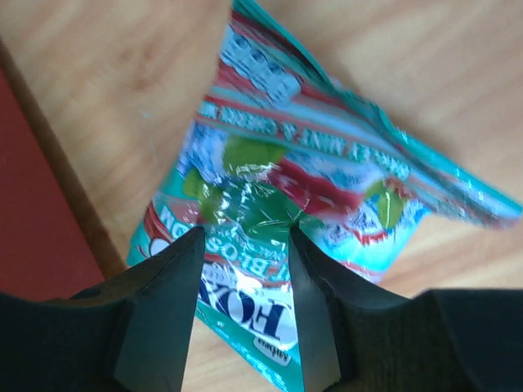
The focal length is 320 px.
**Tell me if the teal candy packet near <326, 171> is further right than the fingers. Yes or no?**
Yes

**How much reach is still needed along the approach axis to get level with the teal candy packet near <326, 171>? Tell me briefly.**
About 0.3 inches, forward only.

